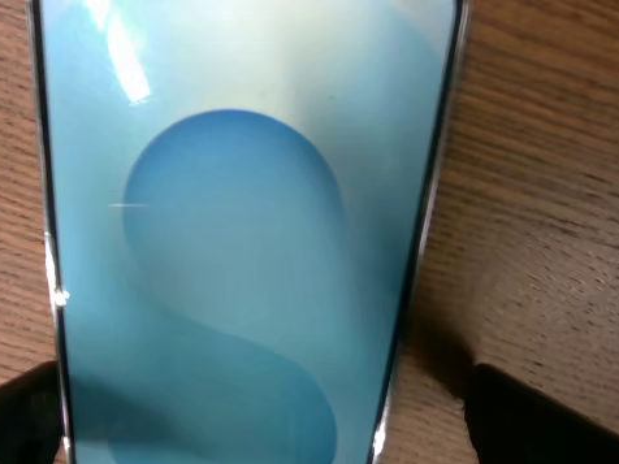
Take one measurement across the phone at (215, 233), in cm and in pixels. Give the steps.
Real size ≈ 7.9 cm
Edge pixels: (46, 233), (424, 233)
Size in the image = 424 - 46 = 378 px
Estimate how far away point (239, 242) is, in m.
0.085
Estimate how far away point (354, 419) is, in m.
0.100
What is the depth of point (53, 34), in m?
0.075
